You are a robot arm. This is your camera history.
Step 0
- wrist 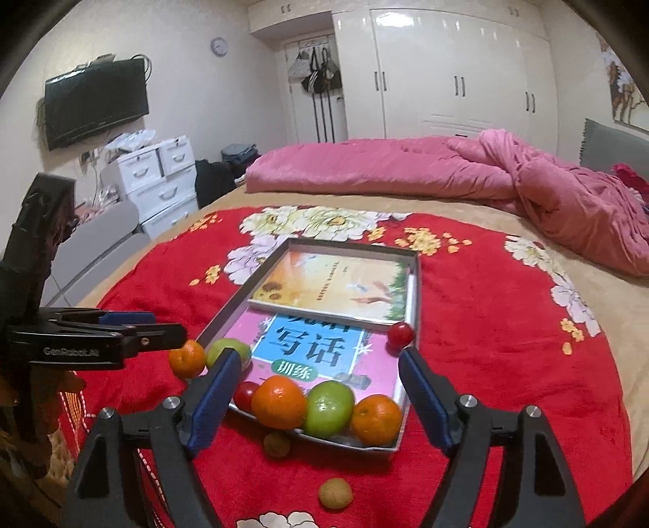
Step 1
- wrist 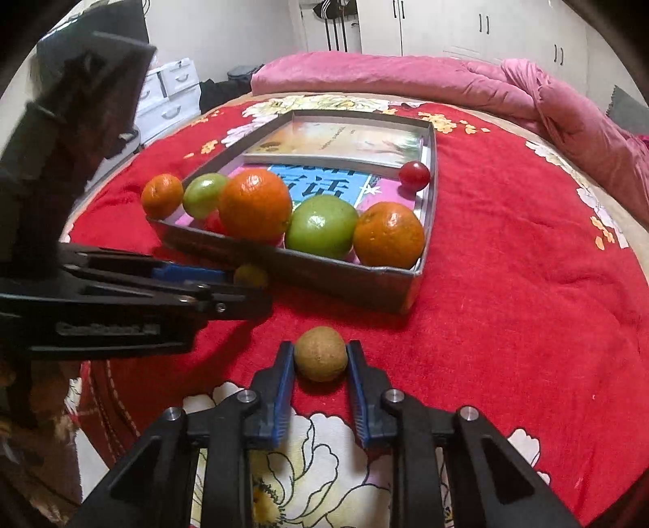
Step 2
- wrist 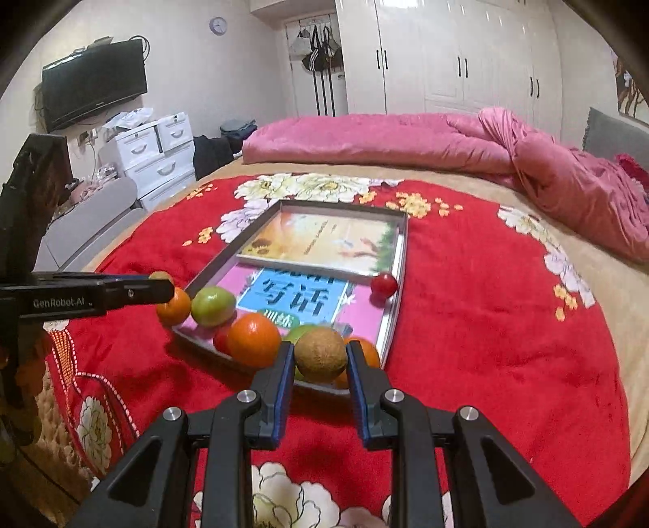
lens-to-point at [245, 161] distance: 82.7 cm
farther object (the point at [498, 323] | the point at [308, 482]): the point at [498, 323]
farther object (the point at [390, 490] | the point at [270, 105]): the point at [270, 105]
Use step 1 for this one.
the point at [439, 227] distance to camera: 17.4 cm
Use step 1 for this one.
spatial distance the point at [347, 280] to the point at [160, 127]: 155.6 cm
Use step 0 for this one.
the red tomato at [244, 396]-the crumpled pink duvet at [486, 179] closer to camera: the red tomato
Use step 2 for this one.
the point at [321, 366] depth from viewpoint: 10.9 cm
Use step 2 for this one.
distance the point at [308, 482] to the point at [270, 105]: 342.2 cm
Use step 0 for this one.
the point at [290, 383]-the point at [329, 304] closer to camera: the point at [290, 383]
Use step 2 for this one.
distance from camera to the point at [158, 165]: 113.2 cm
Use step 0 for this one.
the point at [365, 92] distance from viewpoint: 198.0 cm
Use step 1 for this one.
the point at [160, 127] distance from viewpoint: 98.9 cm
